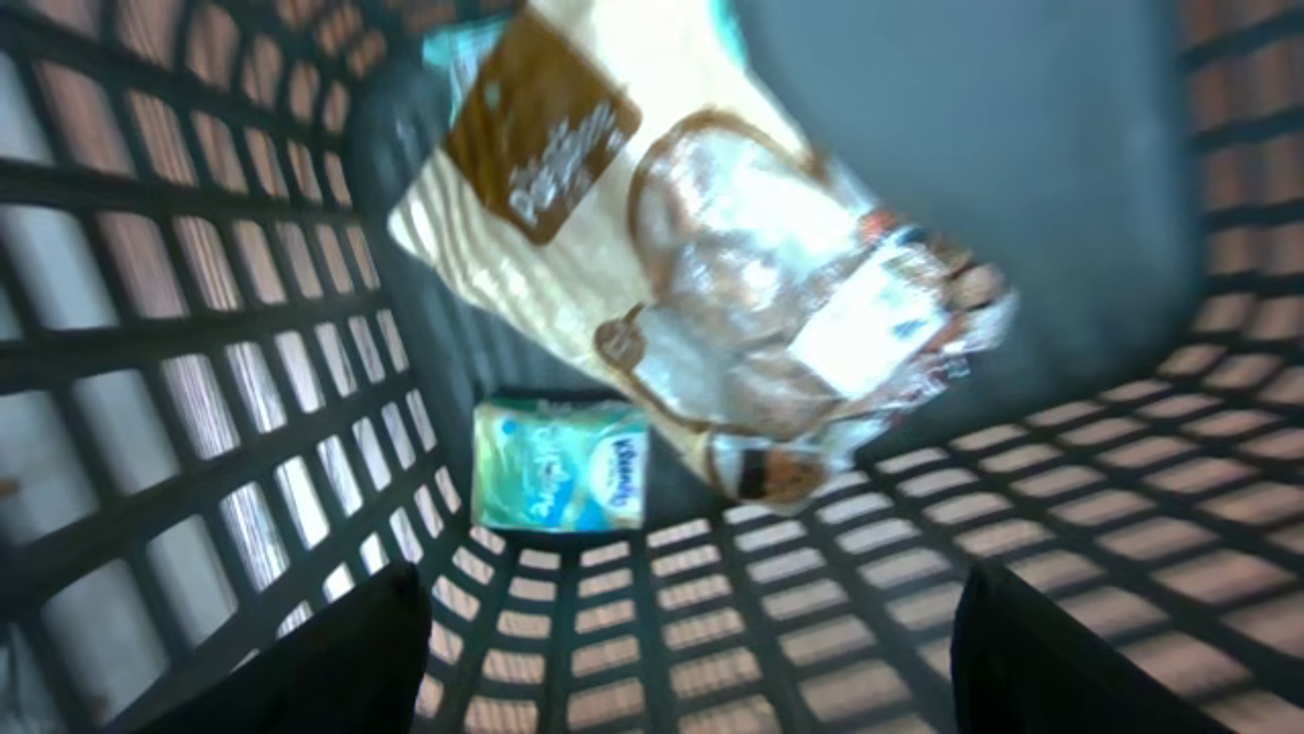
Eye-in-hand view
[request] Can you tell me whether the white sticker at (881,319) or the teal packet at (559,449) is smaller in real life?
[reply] white sticker
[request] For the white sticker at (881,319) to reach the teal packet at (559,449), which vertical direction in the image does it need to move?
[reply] down
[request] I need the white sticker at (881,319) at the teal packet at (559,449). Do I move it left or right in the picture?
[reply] left
